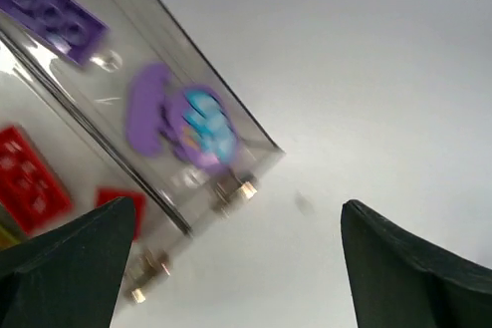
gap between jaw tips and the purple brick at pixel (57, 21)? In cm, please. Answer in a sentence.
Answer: The gap is 17.1 cm.
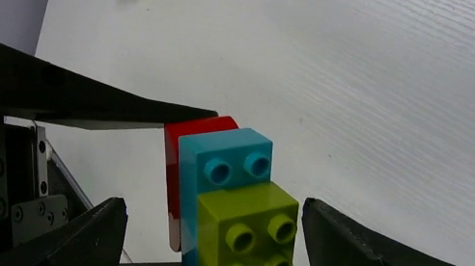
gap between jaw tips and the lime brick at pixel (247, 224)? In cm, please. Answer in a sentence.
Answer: The gap is 2.6 cm.
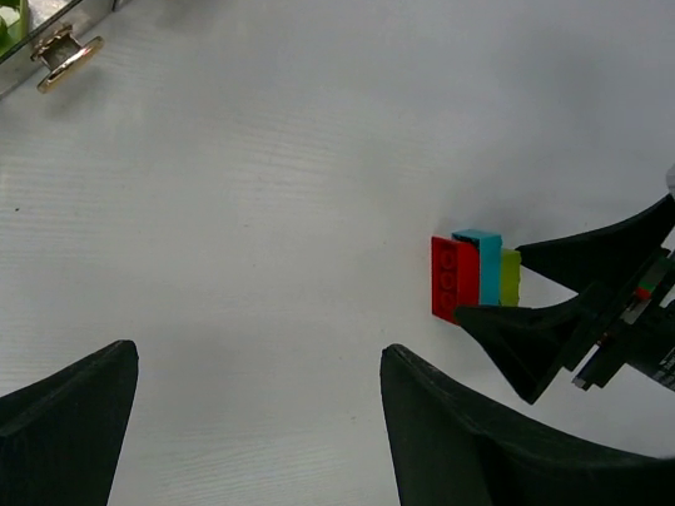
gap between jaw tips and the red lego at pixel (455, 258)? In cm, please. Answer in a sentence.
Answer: The gap is 24.6 cm.
